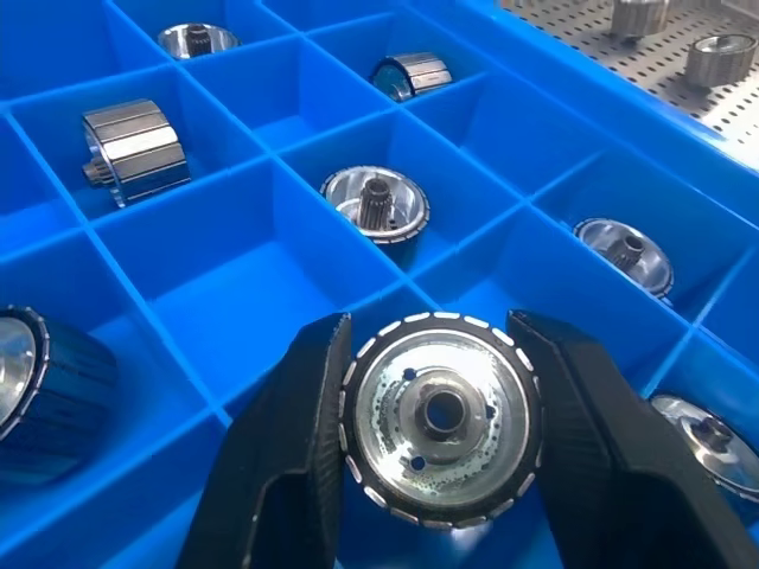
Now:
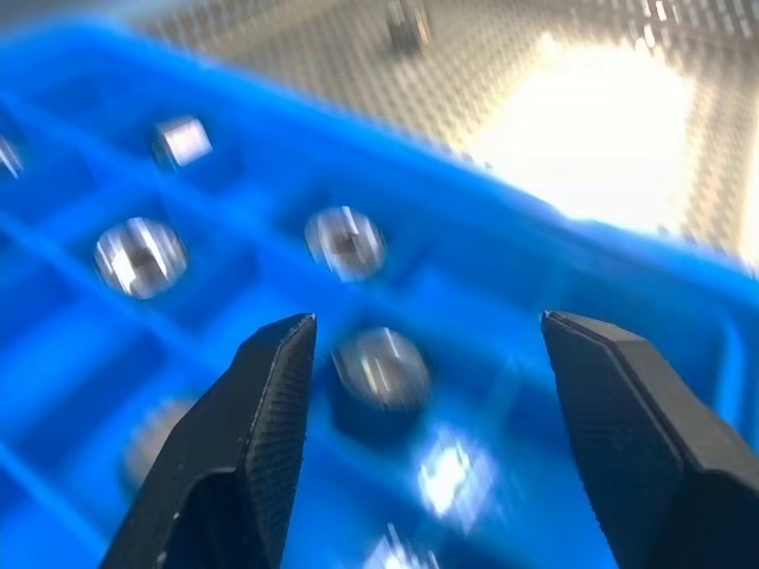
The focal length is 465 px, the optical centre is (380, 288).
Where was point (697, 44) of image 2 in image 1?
out of view
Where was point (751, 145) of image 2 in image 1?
out of view
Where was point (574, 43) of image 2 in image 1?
out of view
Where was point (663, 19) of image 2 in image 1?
out of view
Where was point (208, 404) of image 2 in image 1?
on the gripper
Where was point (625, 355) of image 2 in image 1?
on the gripper
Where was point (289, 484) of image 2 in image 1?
on the gripper
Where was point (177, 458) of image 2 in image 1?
on the gripper
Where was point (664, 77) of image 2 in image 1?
out of view
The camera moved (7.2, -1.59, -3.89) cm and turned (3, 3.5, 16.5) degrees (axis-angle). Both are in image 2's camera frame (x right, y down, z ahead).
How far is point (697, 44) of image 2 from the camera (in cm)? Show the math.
Match in image 1: out of view, so can't triangulate
Estimated depth ≈ 42.9 cm
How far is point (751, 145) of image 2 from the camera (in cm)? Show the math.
Match in image 1: out of view, so can't triangulate
Estimated depth ≈ 32.3 cm
